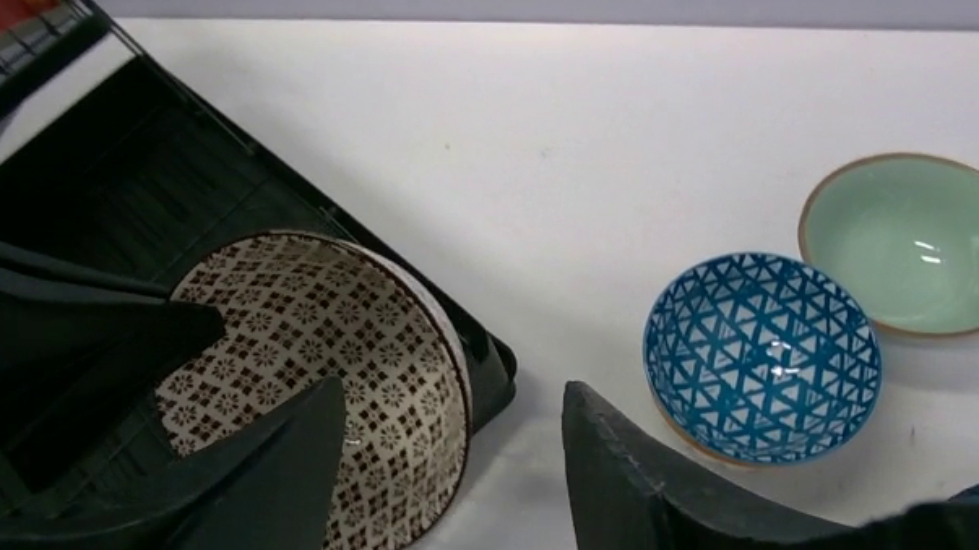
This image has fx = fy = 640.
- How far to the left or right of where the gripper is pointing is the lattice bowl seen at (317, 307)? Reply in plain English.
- Around 5.3 centimeters to the left.
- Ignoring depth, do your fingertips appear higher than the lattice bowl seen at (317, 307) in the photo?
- No.
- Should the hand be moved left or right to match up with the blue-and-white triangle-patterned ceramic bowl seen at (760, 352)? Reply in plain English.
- The answer is right.
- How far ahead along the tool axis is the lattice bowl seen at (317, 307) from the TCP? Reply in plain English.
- Around 7.4 centimeters to go.
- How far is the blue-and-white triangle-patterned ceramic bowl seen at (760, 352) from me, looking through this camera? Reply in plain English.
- It's about 37.7 centimeters away.
